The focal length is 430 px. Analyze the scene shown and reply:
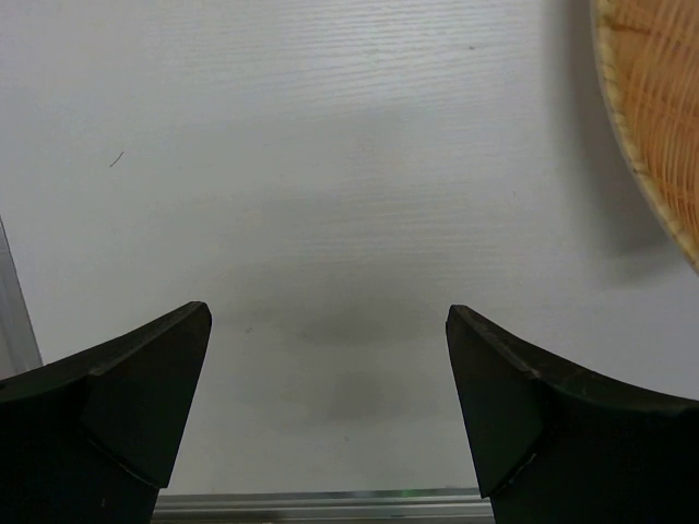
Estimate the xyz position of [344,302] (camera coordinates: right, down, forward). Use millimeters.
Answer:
(2, 24, 278)

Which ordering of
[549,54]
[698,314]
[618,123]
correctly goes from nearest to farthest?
[618,123] < [549,54] < [698,314]

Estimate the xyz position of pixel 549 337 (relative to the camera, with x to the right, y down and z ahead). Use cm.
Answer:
(13.5, 4.6, 27.6)

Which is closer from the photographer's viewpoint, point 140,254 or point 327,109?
point 327,109

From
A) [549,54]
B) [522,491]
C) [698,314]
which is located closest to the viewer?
[522,491]

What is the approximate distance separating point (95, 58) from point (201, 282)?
146mm

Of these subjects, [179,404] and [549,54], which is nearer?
[179,404]

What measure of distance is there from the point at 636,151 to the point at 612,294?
10.1 cm

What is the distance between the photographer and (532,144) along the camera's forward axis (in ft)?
0.808

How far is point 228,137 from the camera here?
0.837 feet

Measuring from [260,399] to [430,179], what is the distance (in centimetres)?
18.7

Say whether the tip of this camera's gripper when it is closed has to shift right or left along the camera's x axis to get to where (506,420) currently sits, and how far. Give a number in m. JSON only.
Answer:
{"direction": "right", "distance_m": 0.042}

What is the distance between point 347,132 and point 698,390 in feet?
0.929

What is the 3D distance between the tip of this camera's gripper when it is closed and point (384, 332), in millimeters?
139

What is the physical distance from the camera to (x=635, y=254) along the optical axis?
0.259m

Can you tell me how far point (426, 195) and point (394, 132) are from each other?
0.042 metres

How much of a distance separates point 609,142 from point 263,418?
28.3 centimetres

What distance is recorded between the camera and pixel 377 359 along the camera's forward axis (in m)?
0.287

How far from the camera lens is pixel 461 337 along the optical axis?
0.132 meters

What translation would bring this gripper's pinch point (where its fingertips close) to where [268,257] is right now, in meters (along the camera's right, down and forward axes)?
(-0.041, -0.022, 0.123)

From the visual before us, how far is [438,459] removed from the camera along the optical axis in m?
0.305

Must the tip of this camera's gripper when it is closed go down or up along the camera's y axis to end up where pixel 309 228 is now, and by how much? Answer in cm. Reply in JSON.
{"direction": "up", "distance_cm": 4.0}

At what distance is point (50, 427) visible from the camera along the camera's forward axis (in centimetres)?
7.2

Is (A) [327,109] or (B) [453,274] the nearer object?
(A) [327,109]

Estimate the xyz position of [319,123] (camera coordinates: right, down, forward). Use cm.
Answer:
(-1.3, -8.3, 25.0)

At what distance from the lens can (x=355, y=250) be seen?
0.880 ft

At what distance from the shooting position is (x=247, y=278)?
0.277 metres
